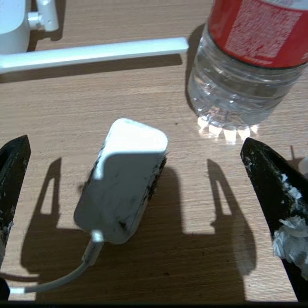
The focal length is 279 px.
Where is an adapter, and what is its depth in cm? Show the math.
Pixel: (123, 183)
Endpoints: (99, 231), (147, 125)
Size in the image = sqrt((147 - 99)^2 + (231 - 125)^2) = 116 px
Actual size ≈ 5.2 cm
Depth = focal length * actual size / size in the image = 279 * 5.2 / 116 = 12.5 cm
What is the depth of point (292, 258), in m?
0.081
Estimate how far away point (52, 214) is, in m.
0.167
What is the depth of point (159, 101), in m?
0.211
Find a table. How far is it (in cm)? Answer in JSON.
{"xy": [78, 111], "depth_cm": 20.6}
